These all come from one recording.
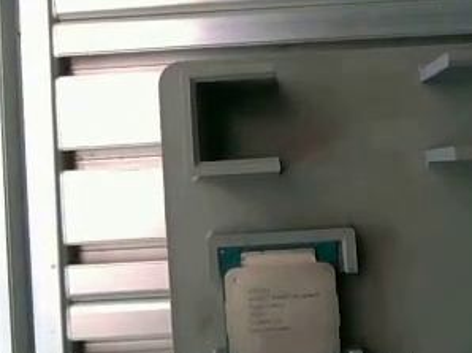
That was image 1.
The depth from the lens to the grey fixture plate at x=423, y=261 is 25.5 cm.
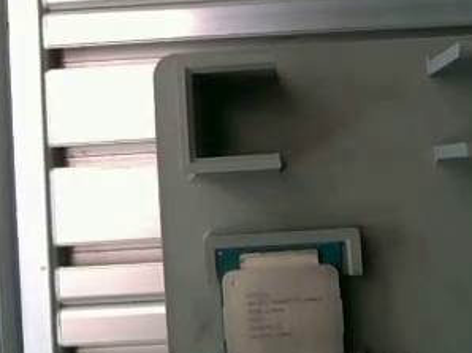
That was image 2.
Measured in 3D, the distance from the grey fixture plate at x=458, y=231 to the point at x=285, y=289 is 7.2 cm.
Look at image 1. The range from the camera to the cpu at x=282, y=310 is 24.2 cm.
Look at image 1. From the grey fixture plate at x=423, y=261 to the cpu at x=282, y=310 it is 6.2 cm.
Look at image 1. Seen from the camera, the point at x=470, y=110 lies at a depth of 25.3 cm.
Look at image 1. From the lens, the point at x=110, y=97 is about 26.7 cm away.
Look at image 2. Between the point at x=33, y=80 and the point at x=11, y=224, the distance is 5.9 cm.
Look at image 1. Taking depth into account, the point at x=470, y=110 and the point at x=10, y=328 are 21.2 cm apart.
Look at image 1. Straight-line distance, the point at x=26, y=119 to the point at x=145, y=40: 6.0 cm.
